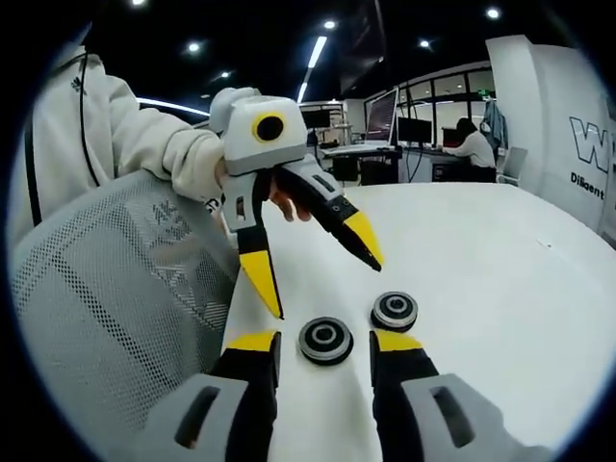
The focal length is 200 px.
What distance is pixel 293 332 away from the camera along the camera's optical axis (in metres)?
0.176

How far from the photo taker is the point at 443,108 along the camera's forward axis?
276.9 centimetres

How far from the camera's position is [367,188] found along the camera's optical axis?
594 mm

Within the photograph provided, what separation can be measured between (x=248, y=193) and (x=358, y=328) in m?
0.154

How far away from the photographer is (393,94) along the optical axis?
1.941 ft

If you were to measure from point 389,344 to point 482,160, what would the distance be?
7.149ft

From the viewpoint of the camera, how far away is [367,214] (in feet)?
1.346

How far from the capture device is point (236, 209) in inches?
6.12

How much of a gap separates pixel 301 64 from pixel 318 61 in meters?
0.458

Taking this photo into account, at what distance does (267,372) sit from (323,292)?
15.9 cm

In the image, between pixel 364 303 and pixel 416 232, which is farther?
pixel 416 232

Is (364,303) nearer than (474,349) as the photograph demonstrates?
No

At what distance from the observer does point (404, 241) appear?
0.302 metres

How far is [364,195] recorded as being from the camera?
52.5 cm

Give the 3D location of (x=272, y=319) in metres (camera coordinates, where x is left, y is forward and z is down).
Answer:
(0.045, 0.192, 0.083)

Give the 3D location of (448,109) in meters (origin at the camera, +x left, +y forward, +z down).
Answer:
(-2.444, 2.671, -2.389)

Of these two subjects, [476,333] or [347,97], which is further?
[347,97]

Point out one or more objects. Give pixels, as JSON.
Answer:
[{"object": "black rubber ring", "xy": [305, 341]}]
